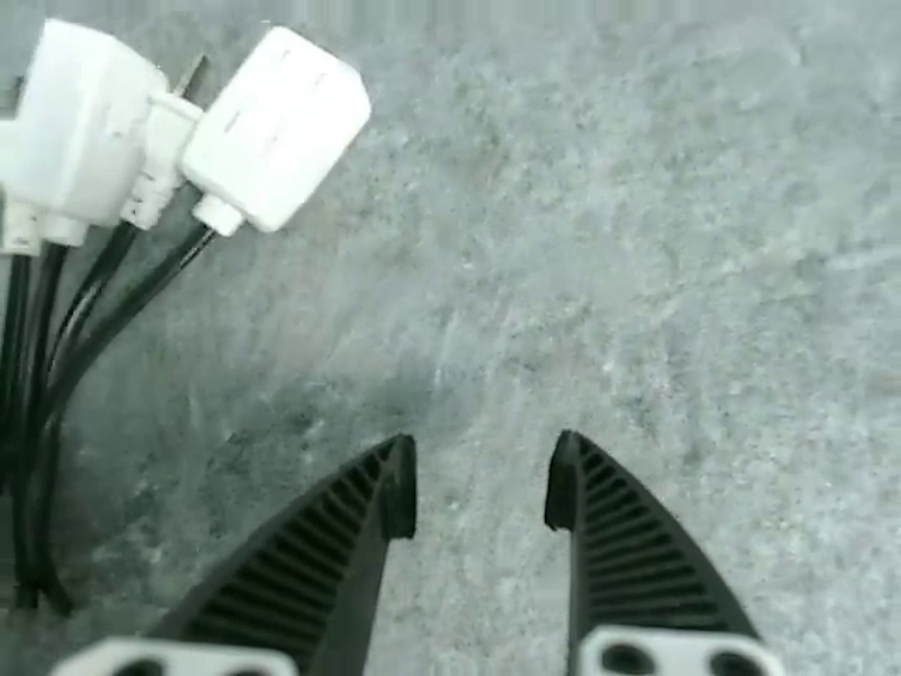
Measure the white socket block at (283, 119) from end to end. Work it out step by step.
True span ~ 4.8 cm
Opposite edges: (223, 201), (332, 55)
Apparent span = sqrt((332 - 223)**2 + (201 - 55)**2) = 182 px
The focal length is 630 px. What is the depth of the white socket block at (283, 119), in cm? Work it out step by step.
Depth = focal length * true span / apparent span = 630 * 4.8 / 182 = 16.6 cm
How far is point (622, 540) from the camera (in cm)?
9.7
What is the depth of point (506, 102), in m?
0.183
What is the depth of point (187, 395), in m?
0.181
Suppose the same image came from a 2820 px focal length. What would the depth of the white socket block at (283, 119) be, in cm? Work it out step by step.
Depth = focal length * true span / apparent span = 2820 * 4.8 / 182 = 74.4 cm
